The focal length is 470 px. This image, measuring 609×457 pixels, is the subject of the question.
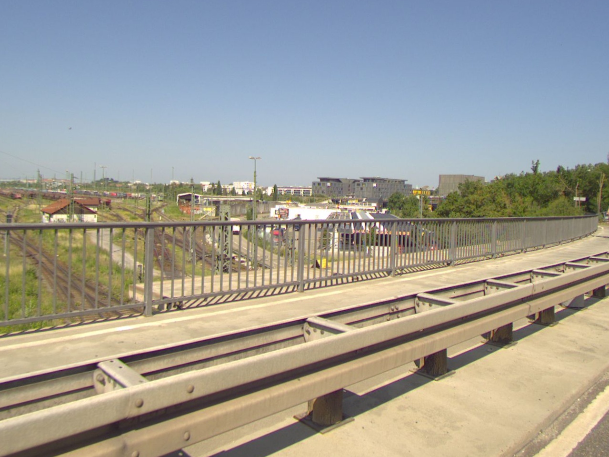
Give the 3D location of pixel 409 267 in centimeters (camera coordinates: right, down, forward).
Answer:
(204, 73, 950)

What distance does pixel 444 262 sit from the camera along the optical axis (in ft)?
34.5

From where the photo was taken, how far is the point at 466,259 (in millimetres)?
11384

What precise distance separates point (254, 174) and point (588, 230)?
24.1 metres

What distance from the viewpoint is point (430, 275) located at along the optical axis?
28.4 feet

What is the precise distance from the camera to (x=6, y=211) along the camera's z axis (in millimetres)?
60737

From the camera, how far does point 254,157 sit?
38495 mm

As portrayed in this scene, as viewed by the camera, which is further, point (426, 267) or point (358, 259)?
point (358, 259)

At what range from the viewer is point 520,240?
13461mm

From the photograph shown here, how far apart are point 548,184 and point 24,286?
72.4m

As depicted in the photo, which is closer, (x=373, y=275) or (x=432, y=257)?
(x=373, y=275)

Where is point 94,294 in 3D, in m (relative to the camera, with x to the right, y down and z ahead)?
(-19.80, 6.01, 43.52)

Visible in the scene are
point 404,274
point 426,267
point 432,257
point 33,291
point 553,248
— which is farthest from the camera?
point 33,291

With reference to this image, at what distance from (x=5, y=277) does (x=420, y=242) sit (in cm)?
4649

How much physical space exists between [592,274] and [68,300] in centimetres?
4278

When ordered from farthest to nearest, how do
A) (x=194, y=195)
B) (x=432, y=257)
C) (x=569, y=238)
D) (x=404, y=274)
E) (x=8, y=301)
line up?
(x=194, y=195)
(x=8, y=301)
(x=569, y=238)
(x=432, y=257)
(x=404, y=274)

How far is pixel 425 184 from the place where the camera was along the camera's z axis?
1345 inches

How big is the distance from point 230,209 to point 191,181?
4237cm

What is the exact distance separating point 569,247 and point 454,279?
9.42 m

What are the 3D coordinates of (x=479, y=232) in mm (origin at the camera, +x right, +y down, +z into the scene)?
(3995, 63, 11188)

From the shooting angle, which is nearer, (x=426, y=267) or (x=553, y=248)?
(x=426, y=267)

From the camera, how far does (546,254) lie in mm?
13367

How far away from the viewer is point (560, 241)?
1832 cm
